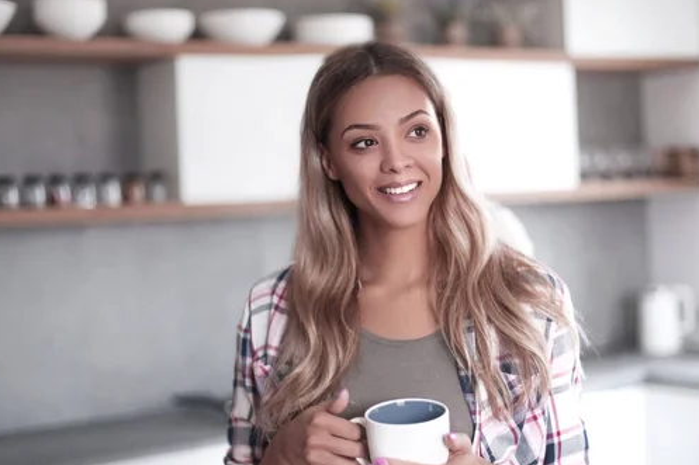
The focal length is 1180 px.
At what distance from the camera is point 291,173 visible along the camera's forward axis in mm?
3118

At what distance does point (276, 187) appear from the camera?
3105 millimetres

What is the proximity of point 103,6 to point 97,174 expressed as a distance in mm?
472

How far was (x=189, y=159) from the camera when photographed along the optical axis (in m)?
2.97

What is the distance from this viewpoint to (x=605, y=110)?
161 inches

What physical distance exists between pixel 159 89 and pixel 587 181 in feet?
4.81

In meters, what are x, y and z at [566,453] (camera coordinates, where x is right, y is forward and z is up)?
(0.29, 1.56, -0.29)

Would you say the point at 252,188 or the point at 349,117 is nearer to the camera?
the point at 349,117

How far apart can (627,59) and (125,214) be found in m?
1.73

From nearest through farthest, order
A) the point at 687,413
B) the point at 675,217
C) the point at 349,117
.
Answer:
the point at 349,117, the point at 687,413, the point at 675,217

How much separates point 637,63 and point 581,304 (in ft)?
2.74

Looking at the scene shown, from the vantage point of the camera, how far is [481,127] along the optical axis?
11.3ft

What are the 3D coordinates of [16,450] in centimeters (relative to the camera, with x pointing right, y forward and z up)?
(-80, 283, -52)

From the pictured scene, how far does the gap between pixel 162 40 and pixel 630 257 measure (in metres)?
1.95

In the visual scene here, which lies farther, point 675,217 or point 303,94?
point 675,217

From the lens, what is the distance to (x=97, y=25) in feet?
9.44

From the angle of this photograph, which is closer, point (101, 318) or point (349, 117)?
point (349, 117)

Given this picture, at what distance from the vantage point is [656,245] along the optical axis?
413 cm

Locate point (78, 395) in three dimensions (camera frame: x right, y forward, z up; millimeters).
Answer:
(-722, 3129, -434)

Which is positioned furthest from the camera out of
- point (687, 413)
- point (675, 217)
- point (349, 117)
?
point (675, 217)

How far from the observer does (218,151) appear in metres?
3.01

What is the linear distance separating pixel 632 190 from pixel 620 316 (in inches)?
21.9

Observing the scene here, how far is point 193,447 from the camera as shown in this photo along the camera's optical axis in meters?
2.75
